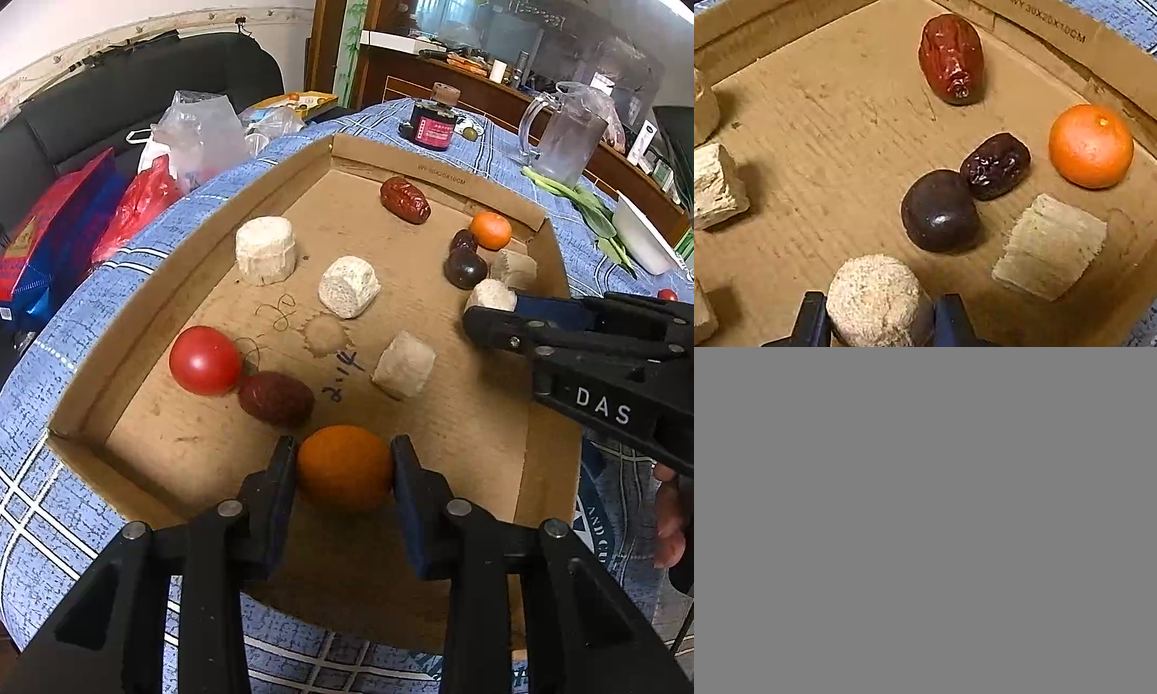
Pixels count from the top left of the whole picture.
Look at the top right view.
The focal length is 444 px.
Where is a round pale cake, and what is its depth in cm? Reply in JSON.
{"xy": [881, 310], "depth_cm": 10.7}
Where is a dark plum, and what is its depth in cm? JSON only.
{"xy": [939, 210], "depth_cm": 13.6}
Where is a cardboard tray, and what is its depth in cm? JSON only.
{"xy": [1101, 67], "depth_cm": 16.6}
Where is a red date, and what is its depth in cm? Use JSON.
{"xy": [950, 58], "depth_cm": 17.3}
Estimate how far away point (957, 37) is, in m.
0.177
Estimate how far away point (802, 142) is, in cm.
18.0
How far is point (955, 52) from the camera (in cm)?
17.4
